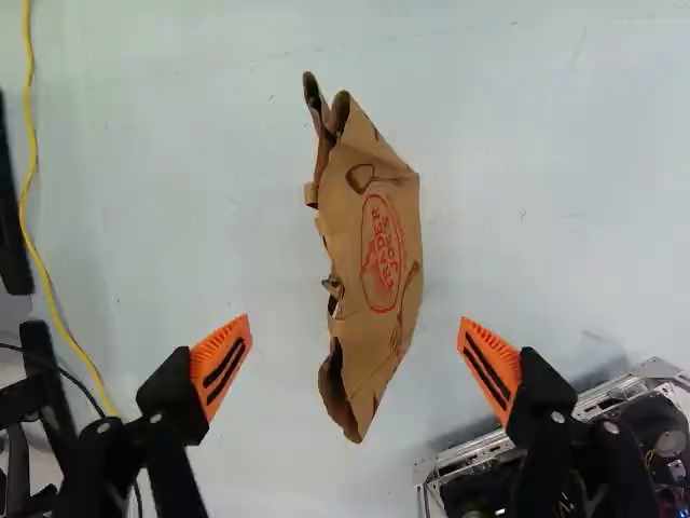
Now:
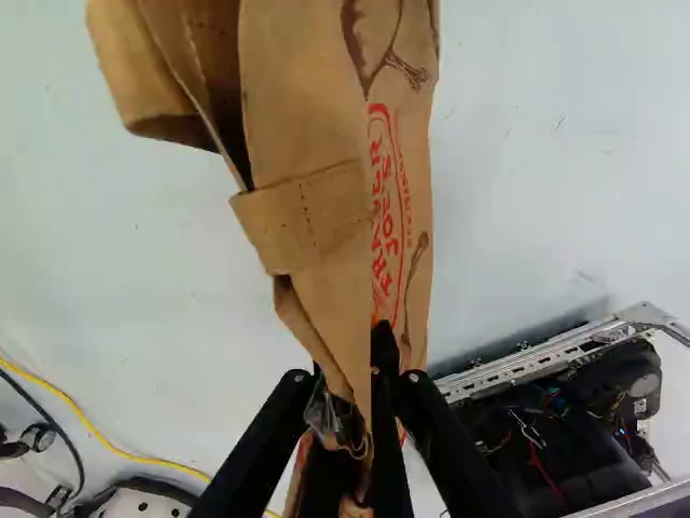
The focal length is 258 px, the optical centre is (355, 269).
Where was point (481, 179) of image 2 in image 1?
[469, 259]
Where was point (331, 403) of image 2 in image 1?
moved
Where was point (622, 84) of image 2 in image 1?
[567, 184]
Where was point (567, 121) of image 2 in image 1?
[528, 214]
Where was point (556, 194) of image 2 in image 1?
[537, 266]
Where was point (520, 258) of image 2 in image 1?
[520, 320]
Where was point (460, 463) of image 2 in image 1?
on the gripper
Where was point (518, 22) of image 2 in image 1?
[473, 161]
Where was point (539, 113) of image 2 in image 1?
[504, 212]
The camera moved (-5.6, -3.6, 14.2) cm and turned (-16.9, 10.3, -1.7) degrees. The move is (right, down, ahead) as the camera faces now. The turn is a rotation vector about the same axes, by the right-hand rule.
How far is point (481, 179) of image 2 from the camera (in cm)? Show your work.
Same point in image 1: (469, 259)
Lens distortion: small
Without the rotation = (469, 259) rotated by (16.9, -10.3, 1.7) degrees = (423, 185)
Parallax in x = 423 - 481 = -58 px
Pixels from centre = 423 - 355 = 68 px
Depth = (focal length * move right - pixels from centre * move ahead) / parallax = (258 * (-5.6) - 68 * 14.2) / (-58) = (-1444.8 - 965.6) / (-58) = -2410.4 / (-58) = 41.6 cm
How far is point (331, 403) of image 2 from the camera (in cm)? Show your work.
Same point in image 1: it moved, so can't triangulate
Estimated depth: about 11.4 cm
